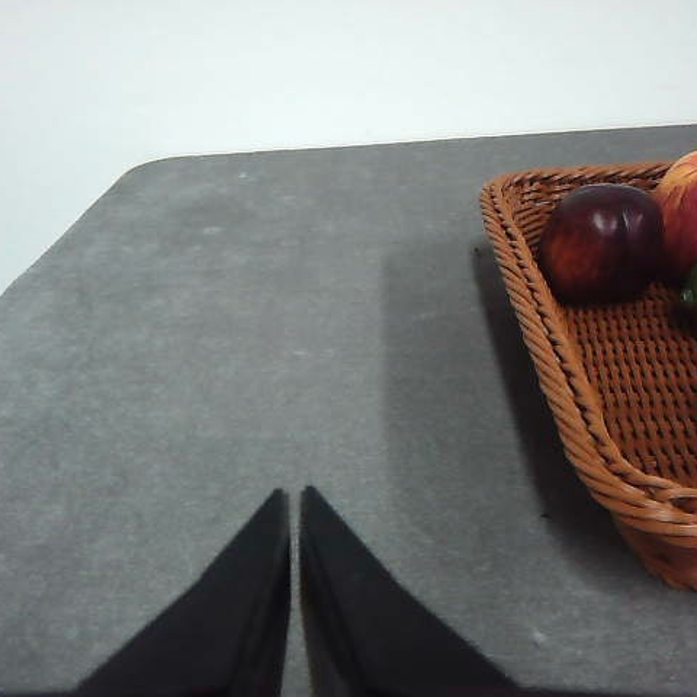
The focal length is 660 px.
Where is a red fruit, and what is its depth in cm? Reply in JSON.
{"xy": [601, 233], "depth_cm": 33.9}
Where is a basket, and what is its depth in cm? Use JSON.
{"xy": [628, 373], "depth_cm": 31.8}
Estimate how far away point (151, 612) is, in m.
0.243
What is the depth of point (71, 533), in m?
0.279
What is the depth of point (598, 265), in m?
0.343
